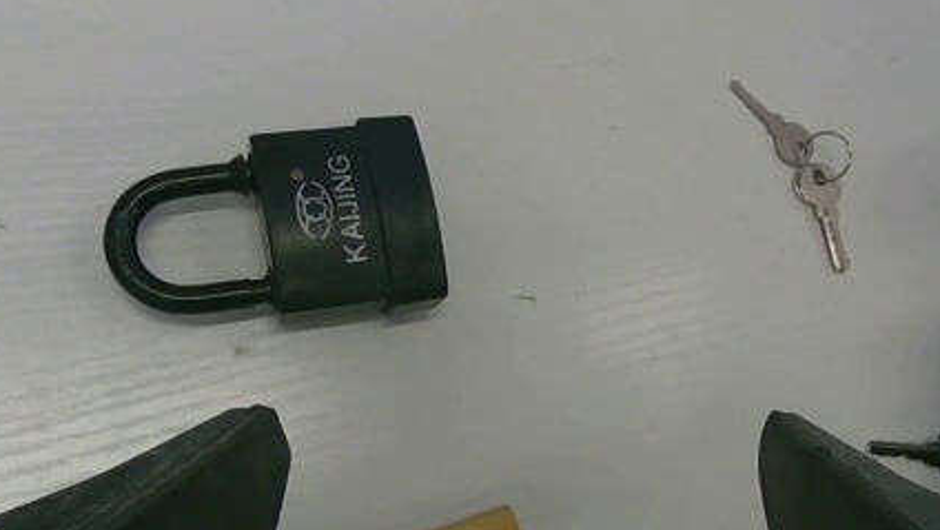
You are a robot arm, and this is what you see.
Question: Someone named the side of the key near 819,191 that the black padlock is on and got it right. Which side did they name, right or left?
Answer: left

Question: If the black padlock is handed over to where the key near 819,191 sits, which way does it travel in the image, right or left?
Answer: right

